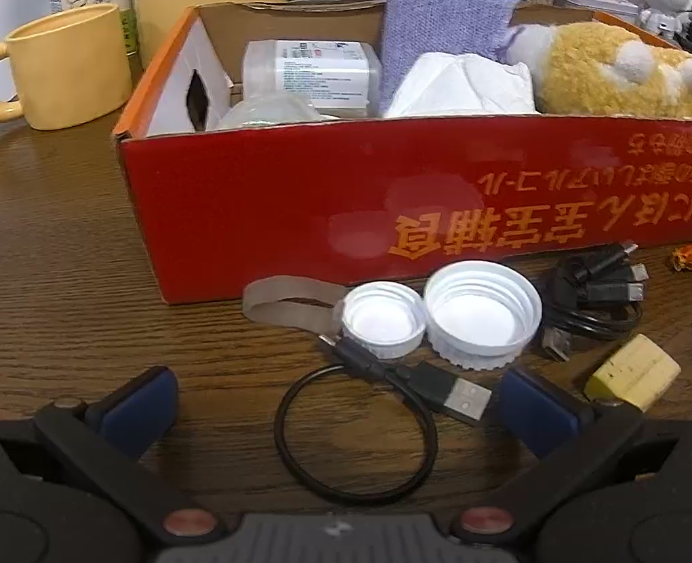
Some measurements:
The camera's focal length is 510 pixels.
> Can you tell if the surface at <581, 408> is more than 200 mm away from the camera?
No.
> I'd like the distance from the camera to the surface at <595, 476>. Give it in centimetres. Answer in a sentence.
Seen from the camera, the surface at <595, 476> lies at a depth of 7.3 cm.
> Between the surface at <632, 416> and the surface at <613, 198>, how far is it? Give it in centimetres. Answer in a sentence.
From the surface at <613, 198> to the surface at <632, 416> it is 12.6 cm.
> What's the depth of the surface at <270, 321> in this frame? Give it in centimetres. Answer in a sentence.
The camera is separated from the surface at <270, 321> by 18.1 cm.
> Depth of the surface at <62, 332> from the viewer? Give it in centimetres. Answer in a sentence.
The surface at <62, 332> sits 17.6 cm from the camera.
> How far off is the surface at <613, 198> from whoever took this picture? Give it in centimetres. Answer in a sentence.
From the viewpoint of this photo, the surface at <613, 198> is 18.5 cm away.
